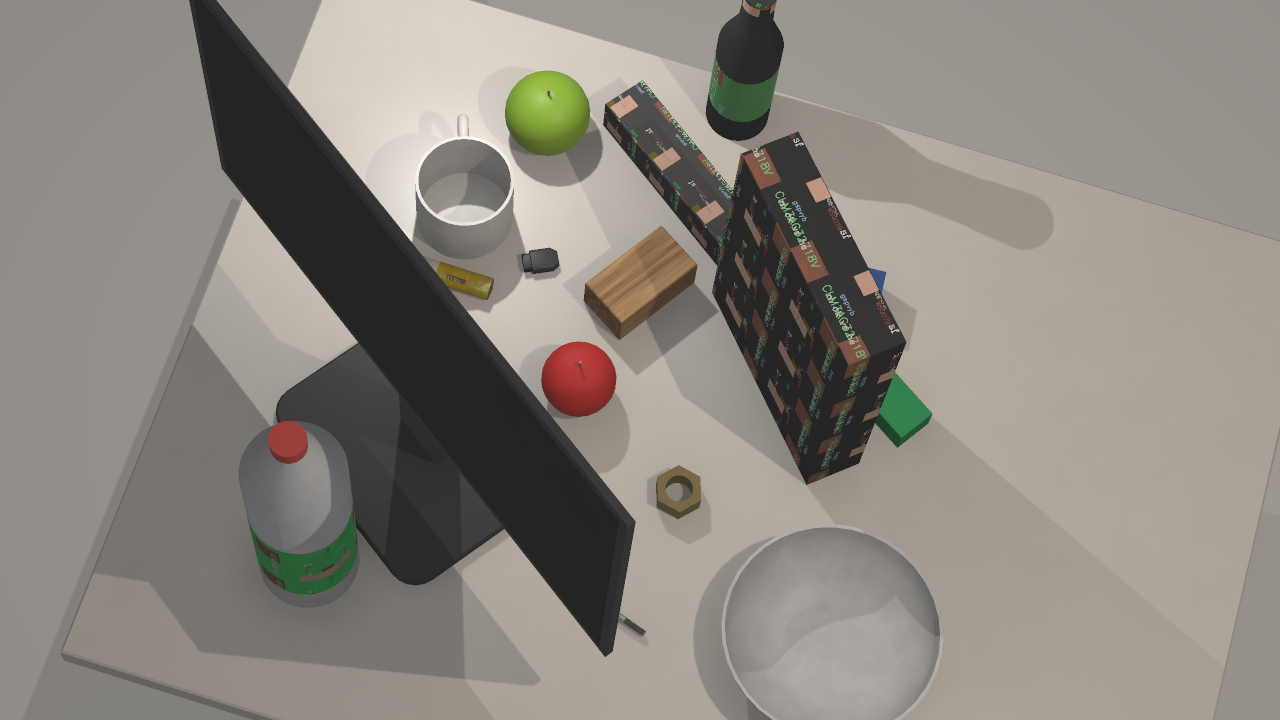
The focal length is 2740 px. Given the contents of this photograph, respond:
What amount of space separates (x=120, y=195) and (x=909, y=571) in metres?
1.296

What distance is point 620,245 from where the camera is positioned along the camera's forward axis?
2.548 meters

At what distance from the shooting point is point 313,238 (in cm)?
227.4

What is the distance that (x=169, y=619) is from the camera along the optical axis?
2391mm

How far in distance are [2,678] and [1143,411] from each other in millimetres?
1333

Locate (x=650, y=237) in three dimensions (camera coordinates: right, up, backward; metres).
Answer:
(0.010, 0.112, -2.506)

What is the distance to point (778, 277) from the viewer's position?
2.297 meters

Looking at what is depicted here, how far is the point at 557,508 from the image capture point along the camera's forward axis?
2.107m

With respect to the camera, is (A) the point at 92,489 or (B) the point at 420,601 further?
(A) the point at 92,489

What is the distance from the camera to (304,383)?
2.469 meters

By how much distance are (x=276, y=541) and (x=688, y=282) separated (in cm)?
49.7

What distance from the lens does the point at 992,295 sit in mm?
2551

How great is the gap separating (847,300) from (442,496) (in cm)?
44.0

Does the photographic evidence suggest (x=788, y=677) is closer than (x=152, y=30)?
Yes

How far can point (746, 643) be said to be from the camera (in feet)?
7.860

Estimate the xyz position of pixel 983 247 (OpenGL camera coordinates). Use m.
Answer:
(0.322, 0.105, -2.569)

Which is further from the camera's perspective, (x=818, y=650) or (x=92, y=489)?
(x=92, y=489)
